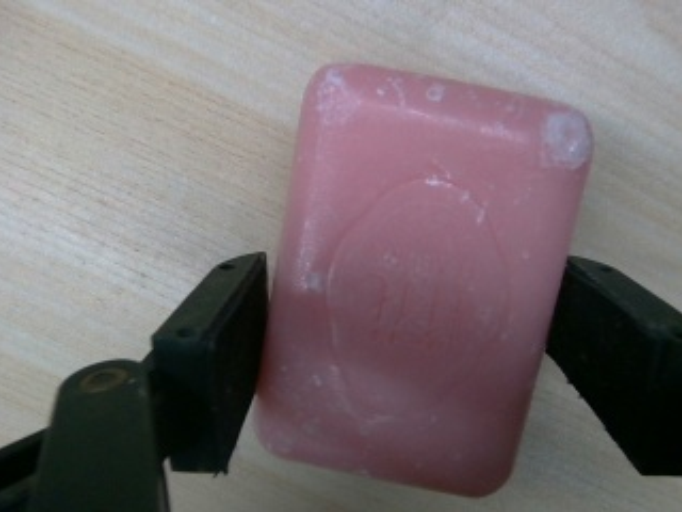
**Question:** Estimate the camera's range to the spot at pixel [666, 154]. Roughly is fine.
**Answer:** 10 centimeters

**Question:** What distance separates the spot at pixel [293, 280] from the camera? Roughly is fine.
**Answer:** 8 centimeters

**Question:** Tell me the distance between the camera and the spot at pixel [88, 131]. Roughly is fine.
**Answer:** 11 centimeters

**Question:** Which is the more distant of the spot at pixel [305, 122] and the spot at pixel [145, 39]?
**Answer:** the spot at pixel [145, 39]

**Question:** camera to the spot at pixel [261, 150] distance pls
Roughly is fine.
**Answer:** 11 centimeters

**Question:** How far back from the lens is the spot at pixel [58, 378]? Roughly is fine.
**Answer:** 12 centimeters

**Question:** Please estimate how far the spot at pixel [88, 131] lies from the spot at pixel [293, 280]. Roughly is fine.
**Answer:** 7 centimeters

